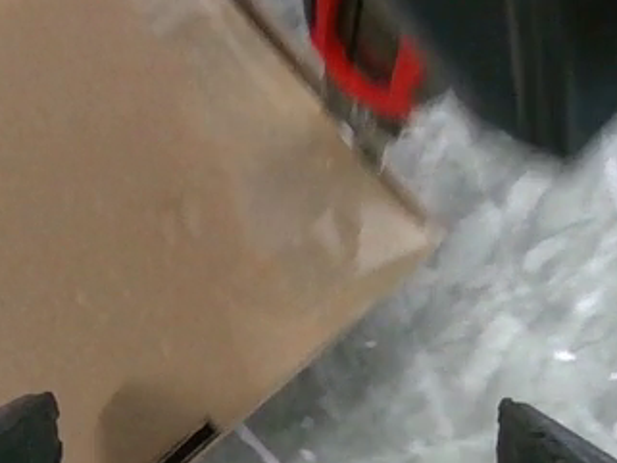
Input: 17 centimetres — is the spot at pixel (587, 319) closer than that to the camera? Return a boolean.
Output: False
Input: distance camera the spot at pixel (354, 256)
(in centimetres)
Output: 17.7 centimetres
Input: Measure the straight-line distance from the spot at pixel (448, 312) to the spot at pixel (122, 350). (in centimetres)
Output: 10.8 centimetres
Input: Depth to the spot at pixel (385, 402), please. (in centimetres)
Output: 23.5 centimetres
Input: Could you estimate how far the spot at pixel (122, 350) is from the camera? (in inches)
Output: 6.6 inches
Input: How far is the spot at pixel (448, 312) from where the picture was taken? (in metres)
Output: 0.242 metres
